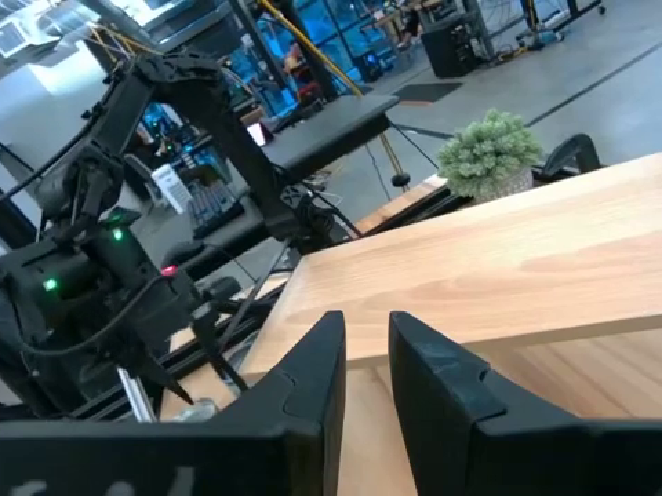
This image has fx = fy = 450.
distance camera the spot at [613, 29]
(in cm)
376 cm

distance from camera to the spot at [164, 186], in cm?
343 cm

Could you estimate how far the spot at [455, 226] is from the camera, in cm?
45 cm

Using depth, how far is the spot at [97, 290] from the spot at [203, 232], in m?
0.77 m

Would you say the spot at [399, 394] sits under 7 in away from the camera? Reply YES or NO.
YES

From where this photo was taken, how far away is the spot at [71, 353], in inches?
15 in

